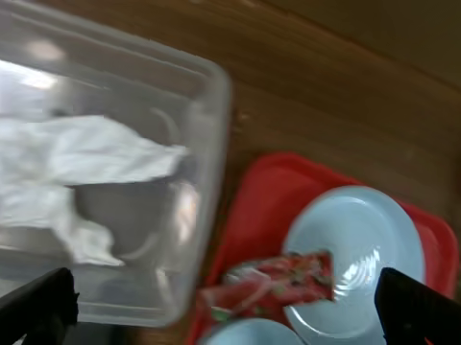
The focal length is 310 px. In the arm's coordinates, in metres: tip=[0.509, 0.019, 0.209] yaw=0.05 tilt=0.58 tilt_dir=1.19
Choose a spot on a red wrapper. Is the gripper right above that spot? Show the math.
Red wrapper: pixel (270, 284)
Spot straight below the gripper: (168, 221)
Error right in the picture ~ 0.093 m
Error up in the picture ~ -0.058 m
Picture right, in the arm's axes = (cos(yaw), sin(yaw)) = (cos(0.05), sin(0.05)) = (0.999, 0.050)
Picture up, in the arm's axes = (-sin(yaw), cos(yaw)) = (-0.050, 0.999)
Move = error right * picture right + error up * picture up = 0.093 * (0.999, 0.050) + (-0.058) * (-0.050, 0.999) = (0.096, -0.053) m
Target = tip + move = (0.509, 0.019) + (0.096, -0.053) = (0.605, -0.034) m
Distance to move = sqrt(0.096**2 + (-0.053)**2) = 0.110 m
Lined up (within 0.02 m)? 0.110 >= 0.02, so no
